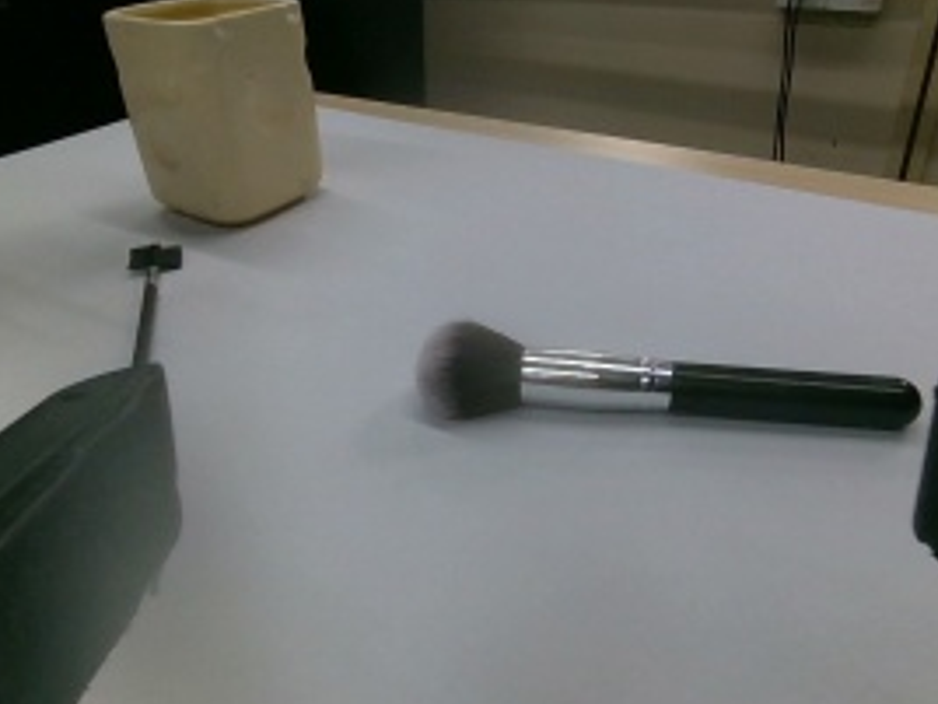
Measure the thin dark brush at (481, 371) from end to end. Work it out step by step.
Real size ≈ 3.3 cm
Edges: (421, 371), (519, 371)
Size in pixels = 519 - 421 = 98 px
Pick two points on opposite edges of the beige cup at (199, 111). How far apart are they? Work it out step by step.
Real size ≈ 9.6 cm
Edges: (132, 123), (312, 93)
Size in pixels = √((312 - 132)² + (123 - 93)²) = 182 px
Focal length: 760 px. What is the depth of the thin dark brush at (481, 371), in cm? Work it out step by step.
Distance = focal length · real size / size in pixels = 760 · 3.3 / 98 = 25.6 cm
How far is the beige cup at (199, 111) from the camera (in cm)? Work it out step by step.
Distance = focal length · real size / size in pixels = 760 · 9.6 / 182 = 40.1 cm
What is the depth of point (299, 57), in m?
0.41
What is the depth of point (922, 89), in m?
1.29
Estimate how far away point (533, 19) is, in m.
1.57
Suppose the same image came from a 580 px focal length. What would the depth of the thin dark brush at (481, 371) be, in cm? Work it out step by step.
Distance = focal length · real size / size in pixels = 580 · 3.3 / 98 = 19.5 cm
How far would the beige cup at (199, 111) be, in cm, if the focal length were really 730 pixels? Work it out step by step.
Distance = focal length · real size / size in pixels = 730 · 9.6 / 182 = 38.5 cm
